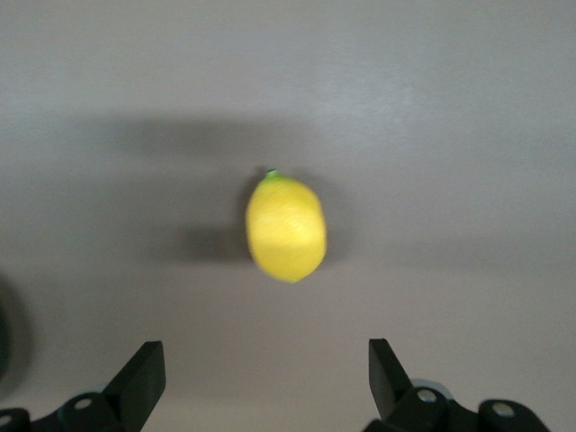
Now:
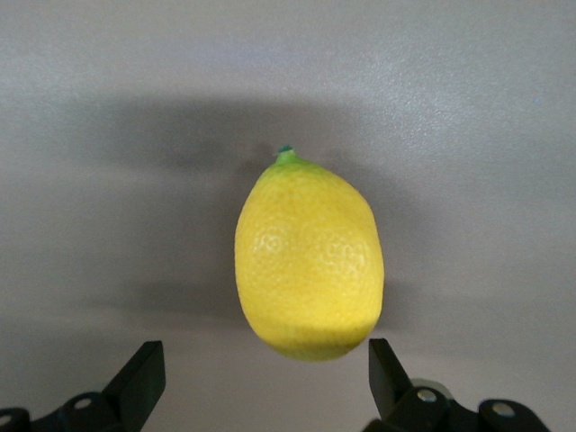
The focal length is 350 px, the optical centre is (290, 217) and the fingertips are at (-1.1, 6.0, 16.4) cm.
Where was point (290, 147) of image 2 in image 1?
[274, 168]
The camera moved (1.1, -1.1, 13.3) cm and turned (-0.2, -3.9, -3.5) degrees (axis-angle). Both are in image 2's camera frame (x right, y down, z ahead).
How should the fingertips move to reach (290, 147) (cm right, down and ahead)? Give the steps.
Same point in image 1: (274, 168)
Lens distortion: small
With the camera's turn undone = (274, 168) rotated by (0.2, 3.9, 3.5) degrees = (301, 167)
Shift in y = 167 - 147 = 20 px
Pixels from centre = 167 - 217 = -50 px
Depth = (focal length * move down - pixels from centre * move ahead) / shift = (350 * (-1.1) - (-50) * 13.3) / 20 = (-385 - (-665)) / 20 = 280 / 20 = 14.0 cm
Right of the camera = (x - centre x) * depth / focal length = (290 - 290) * 14.0 / 350 = 0.0 cm
Down from the camera = (y - centre y) * depth / focal length = (147 - 217) * 14.0 / 350 = -2.8 cm
From the fingertips = (right, down, depth) - fingertips = (0.0, -2.8, 14.0) - (-1.1, 6.0, 16.4) = (1.1, -8.8, -2.4) cm
Would the fingertips close on that exact spot? no
